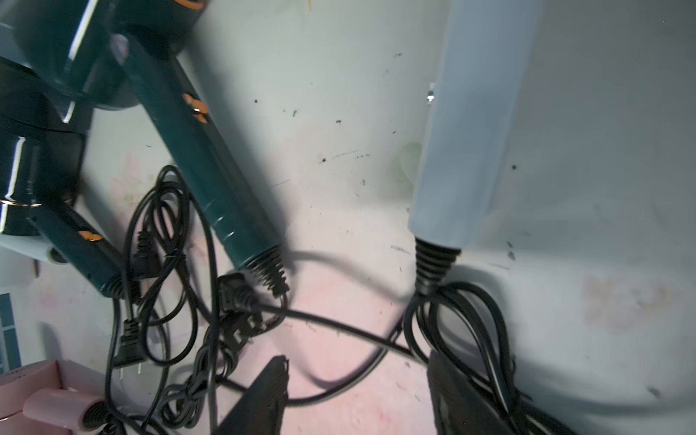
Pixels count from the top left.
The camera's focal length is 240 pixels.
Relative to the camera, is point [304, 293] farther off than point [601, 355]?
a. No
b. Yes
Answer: b
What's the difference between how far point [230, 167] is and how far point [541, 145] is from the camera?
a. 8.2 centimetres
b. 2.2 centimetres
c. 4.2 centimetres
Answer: c
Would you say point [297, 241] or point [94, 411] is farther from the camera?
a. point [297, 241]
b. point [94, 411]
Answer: b
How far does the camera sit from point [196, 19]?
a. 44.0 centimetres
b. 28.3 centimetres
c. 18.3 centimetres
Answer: c
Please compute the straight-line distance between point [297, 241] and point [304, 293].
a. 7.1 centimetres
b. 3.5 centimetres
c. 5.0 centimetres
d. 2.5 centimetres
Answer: b
